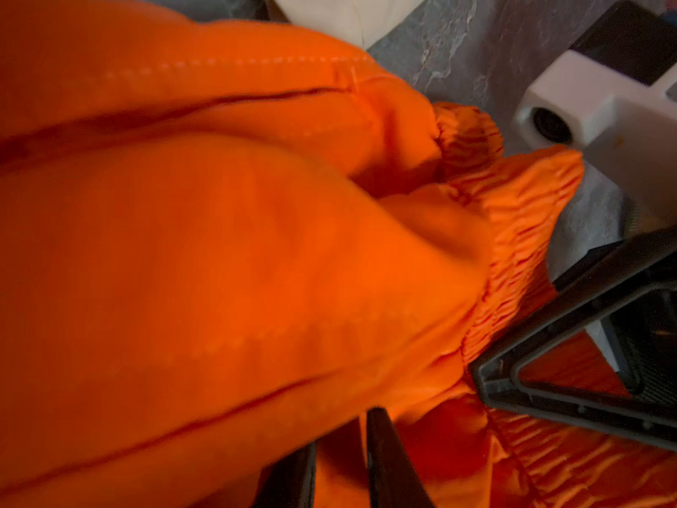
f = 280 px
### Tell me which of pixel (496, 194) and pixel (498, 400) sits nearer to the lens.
pixel (496, 194)

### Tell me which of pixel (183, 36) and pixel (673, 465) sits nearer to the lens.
pixel (183, 36)

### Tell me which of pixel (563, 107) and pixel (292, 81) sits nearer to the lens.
pixel (292, 81)

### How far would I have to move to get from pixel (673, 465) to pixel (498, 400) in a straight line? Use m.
approx. 0.052 meters

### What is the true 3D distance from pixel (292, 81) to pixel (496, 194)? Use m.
approx. 0.063 meters

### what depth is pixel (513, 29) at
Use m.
approx. 0.145 meters

